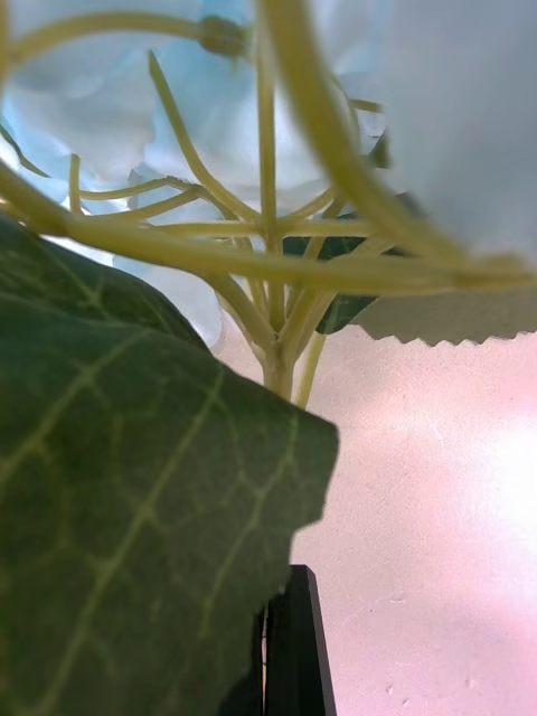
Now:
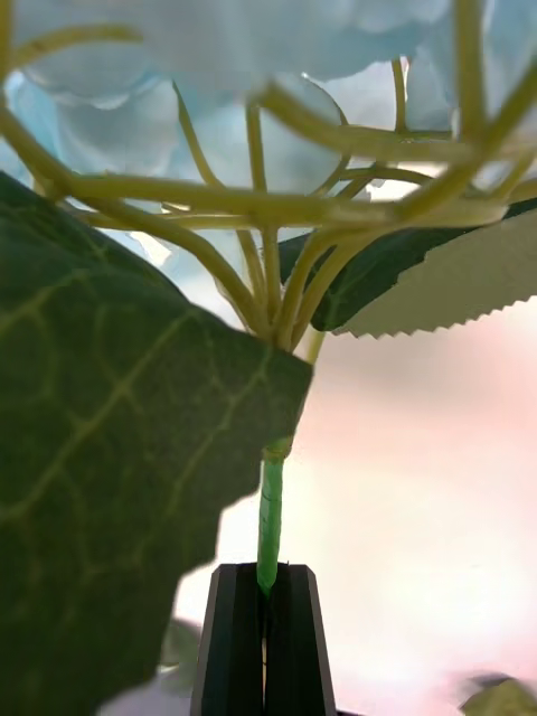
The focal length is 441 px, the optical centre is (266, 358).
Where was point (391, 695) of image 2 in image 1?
out of view
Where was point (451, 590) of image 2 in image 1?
out of view
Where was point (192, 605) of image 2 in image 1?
out of view
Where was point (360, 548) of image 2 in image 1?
out of view
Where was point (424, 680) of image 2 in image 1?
out of view
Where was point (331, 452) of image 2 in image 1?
out of view
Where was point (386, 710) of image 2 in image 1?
out of view
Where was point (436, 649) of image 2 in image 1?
out of view
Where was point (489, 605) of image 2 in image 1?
out of view
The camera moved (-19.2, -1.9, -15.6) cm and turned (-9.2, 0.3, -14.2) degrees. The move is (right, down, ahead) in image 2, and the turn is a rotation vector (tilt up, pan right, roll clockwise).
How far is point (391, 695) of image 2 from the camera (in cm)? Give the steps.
In image 1: out of view, so can't triangulate
Depth by eye ≈ 37.7 cm
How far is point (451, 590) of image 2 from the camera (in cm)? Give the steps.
In image 1: out of view, so can't triangulate
Depth by eye ≈ 33.5 cm
